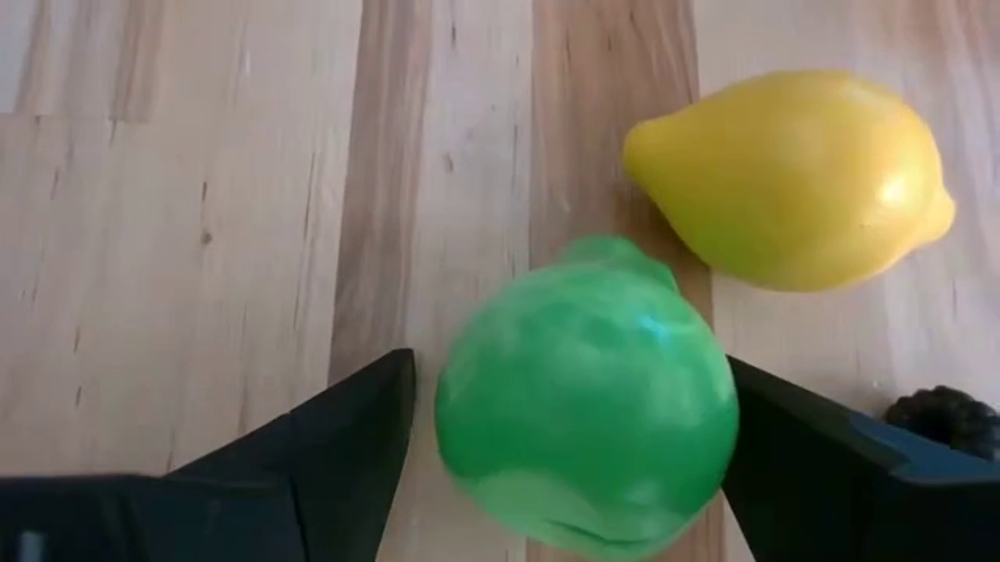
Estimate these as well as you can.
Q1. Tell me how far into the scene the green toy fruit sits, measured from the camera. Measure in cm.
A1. 7.2 cm

